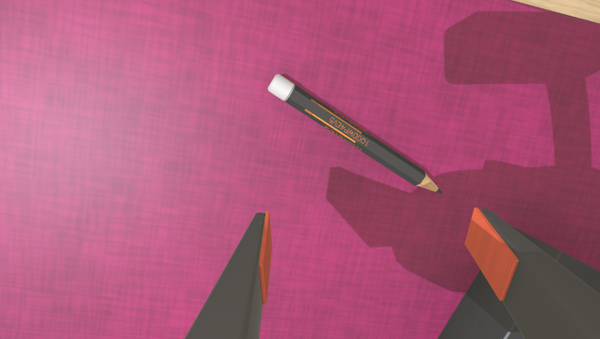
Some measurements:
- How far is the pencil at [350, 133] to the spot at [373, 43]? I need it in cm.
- 4.6 centimeters
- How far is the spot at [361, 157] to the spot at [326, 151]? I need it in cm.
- 1.9 centimeters
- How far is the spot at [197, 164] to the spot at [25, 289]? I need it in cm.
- 10.8 centimeters
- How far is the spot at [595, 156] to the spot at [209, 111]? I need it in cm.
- 21.3 centimeters
